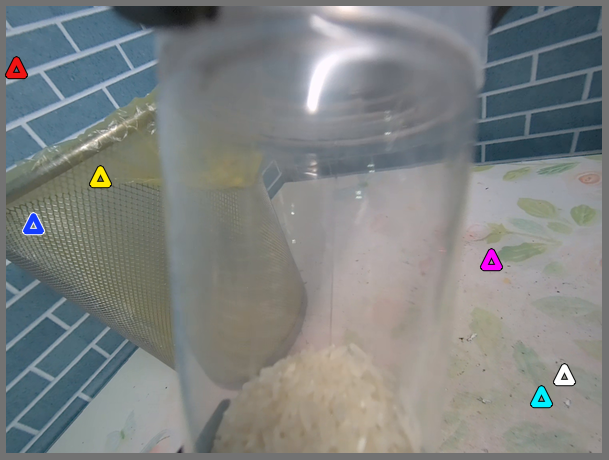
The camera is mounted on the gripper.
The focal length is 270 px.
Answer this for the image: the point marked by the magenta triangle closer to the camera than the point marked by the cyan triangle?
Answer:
no
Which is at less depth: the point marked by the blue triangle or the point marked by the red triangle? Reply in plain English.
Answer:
The point marked by the blue triangle, by the look of it.
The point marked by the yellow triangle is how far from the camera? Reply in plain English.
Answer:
Close to 17.8 cm.
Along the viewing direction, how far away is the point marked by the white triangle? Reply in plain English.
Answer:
The depth is 22.1 cm.
